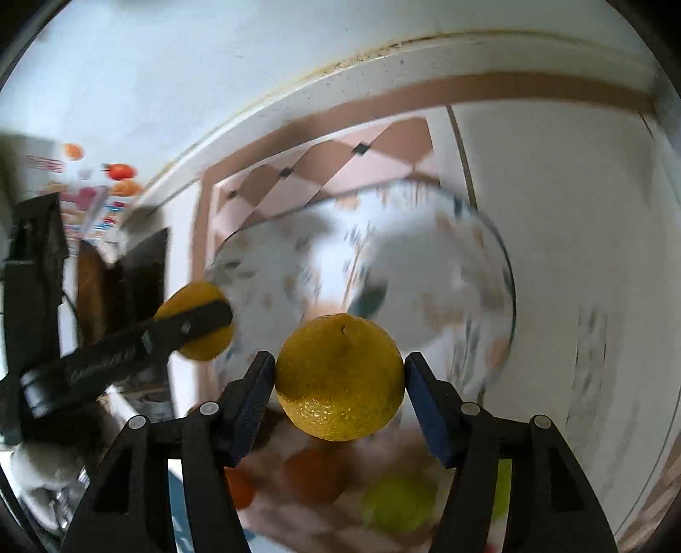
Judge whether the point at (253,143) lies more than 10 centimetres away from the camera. yes
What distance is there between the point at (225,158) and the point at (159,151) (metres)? 0.100
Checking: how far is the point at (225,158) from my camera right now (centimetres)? 28.9
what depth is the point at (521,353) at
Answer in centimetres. 13.9
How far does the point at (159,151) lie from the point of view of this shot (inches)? 10.0
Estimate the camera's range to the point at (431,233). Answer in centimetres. 16.1
